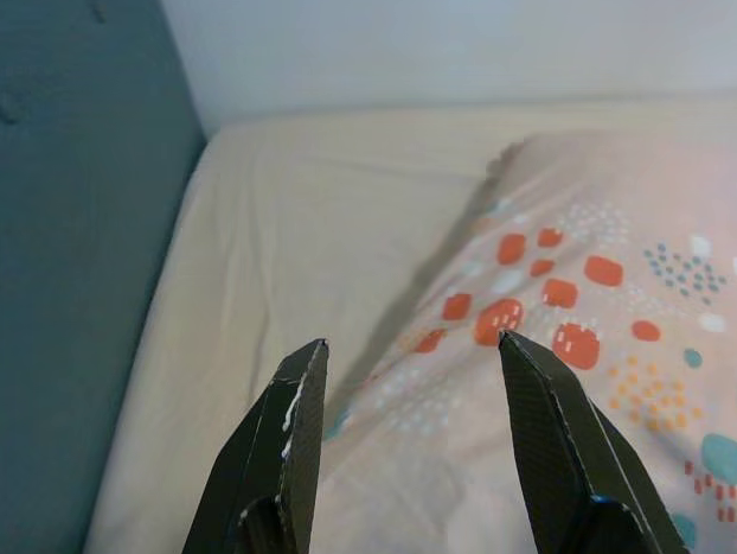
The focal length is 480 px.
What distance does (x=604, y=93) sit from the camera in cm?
86.4

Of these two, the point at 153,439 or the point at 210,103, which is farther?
the point at 210,103

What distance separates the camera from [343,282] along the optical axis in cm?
56.9

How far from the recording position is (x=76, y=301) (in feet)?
1.31

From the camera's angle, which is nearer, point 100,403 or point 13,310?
point 13,310

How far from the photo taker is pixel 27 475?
12.69 inches

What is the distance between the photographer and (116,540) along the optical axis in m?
0.37

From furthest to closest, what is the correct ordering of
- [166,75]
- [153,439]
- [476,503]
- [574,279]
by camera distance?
[166,75] > [153,439] > [574,279] > [476,503]

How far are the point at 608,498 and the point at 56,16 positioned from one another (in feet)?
1.74

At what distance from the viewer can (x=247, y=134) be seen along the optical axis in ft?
2.63

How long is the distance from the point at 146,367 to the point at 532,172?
17.57 inches

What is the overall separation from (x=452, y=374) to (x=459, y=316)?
60 mm

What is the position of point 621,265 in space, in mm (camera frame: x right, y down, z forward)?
(201, -9, 376)

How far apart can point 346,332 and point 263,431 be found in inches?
17.25

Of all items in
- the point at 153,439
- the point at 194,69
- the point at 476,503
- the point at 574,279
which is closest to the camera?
the point at 476,503

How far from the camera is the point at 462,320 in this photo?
37.7cm

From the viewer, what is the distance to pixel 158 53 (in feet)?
2.15

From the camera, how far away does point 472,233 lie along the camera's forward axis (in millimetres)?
463

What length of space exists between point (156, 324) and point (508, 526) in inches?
16.02

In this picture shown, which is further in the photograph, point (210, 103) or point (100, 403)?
point (210, 103)

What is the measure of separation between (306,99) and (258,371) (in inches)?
20.92

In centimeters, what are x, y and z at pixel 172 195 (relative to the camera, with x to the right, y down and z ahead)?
(-26.6, -11.1, 65.6)

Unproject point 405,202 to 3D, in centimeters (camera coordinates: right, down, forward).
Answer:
(5.3, -10.5, 67.6)
